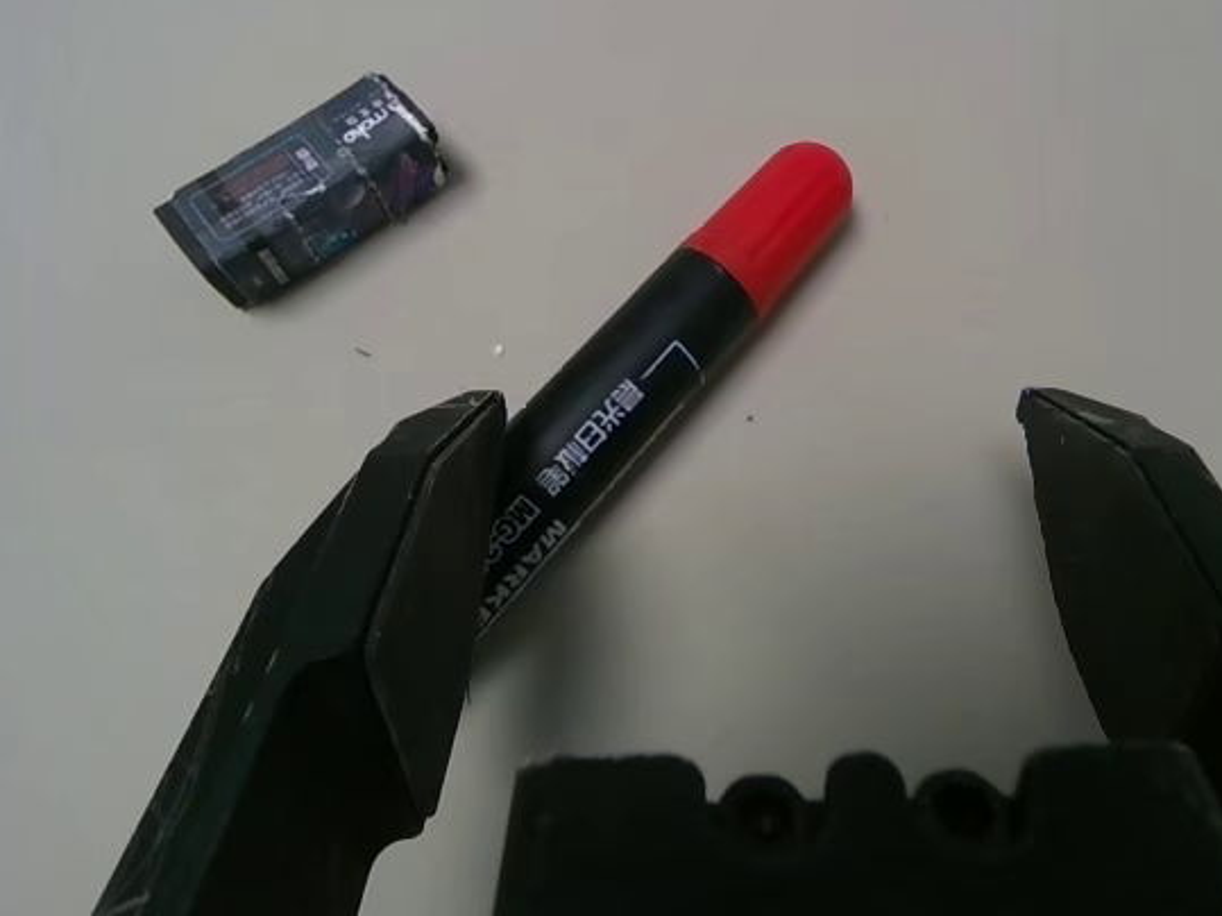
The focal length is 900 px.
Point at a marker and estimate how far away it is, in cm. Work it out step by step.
Pixel: (629, 382)
Edge pixels: (595, 336), (680, 411)
Size in the image = √((680 − 595)² + (411 − 336)²) = 113 px
Actual size ≈ 1.7 cm
Distance = focal length × actual size ÷ size in the image = 900 × 1.7 ÷ 113 = 13.5 cm
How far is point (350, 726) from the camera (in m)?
0.079
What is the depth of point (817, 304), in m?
0.155
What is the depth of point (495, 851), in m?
0.125
